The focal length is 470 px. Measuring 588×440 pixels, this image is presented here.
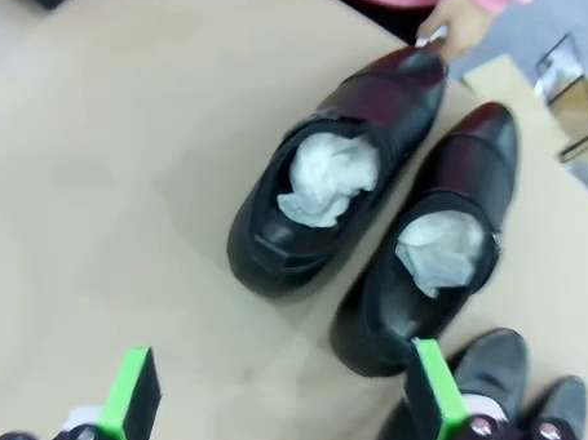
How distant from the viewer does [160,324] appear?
0.348m

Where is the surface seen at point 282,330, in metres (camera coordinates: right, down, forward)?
(-0.009, 0.086, 0.358)

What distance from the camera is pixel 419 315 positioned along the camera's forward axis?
1.024 feet

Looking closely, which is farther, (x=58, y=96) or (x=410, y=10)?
(x=410, y=10)

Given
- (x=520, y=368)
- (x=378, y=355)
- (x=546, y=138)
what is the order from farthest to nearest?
1. (x=546, y=138)
2. (x=520, y=368)
3. (x=378, y=355)

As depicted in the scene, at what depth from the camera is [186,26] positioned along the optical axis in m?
0.421

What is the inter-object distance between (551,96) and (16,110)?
153.6 cm

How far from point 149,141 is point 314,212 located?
6.33 inches

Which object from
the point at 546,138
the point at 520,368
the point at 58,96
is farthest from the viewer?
the point at 546,138

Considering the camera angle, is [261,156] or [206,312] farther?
[261,156]

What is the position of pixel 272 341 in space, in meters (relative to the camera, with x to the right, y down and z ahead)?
(-0.017, 0.094, 0.355)

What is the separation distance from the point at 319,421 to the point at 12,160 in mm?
345

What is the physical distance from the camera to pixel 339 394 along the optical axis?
1.145 ft

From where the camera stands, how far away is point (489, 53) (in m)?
1.615

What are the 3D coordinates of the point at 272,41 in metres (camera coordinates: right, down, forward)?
(-0.020, -0.170, 0.426)

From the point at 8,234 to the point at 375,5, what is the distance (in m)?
0.566

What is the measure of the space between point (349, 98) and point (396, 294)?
0.143m

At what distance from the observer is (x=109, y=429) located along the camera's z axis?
9.3cm

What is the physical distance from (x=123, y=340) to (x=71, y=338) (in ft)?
0.143

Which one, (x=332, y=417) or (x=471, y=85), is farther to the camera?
(x=471, y=85)

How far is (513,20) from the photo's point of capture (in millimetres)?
1689

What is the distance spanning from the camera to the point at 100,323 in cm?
34.2

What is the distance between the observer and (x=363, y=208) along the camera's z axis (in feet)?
1.039
